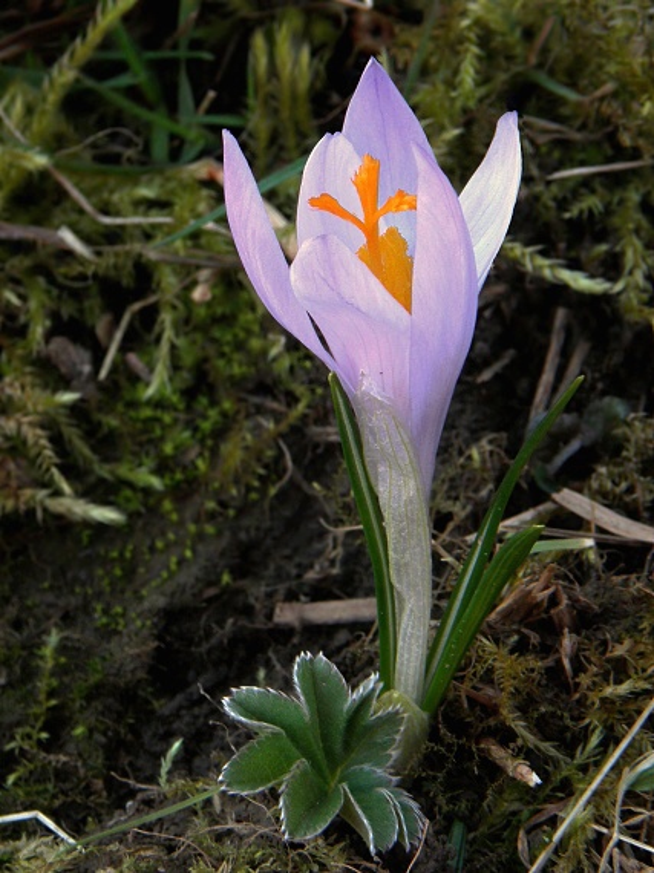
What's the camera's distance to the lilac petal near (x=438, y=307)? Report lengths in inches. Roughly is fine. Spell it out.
Seven inches.
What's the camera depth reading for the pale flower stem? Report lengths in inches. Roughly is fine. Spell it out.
Seven inches.
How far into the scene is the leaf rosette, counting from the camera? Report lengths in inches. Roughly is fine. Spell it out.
Seven inches.
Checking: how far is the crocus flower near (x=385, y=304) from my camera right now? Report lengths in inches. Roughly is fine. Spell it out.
Seven inches.
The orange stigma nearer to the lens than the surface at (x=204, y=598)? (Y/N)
Y.
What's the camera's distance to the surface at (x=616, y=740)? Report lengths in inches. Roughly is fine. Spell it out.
Eight inches.
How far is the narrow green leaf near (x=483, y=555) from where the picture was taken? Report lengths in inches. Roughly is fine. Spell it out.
Seven inches.
